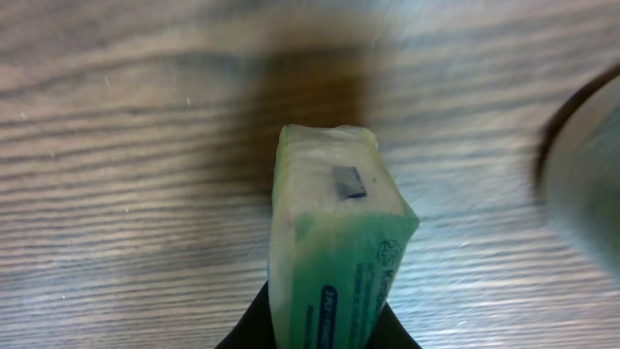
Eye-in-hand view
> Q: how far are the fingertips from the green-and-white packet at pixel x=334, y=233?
approximately 4.5 centimeters
